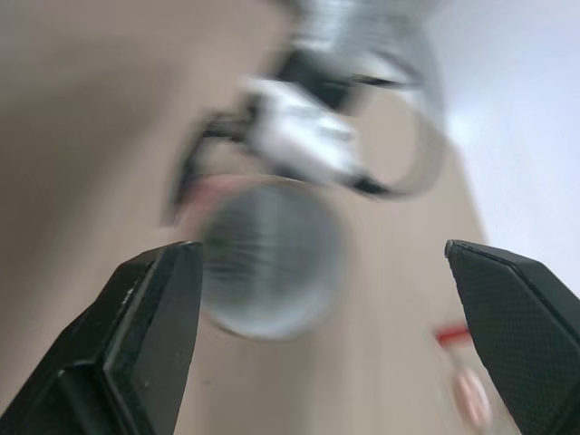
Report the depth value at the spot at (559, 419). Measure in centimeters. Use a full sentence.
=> The scene depth at the spot at (559, 419) is 6.2 centimeters.
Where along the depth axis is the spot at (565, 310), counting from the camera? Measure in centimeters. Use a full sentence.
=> The estimated depth of the spot at (565, 310) from the camera is 6.2 centimeters.
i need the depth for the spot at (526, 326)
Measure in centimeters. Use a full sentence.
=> Along the camera's viewing axis, the spot at (526, 326) is 6.7 centimeters out.
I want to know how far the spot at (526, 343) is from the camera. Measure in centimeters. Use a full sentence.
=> The distance between the lens and the spot at (526, 343) is 6.7 centimeters.
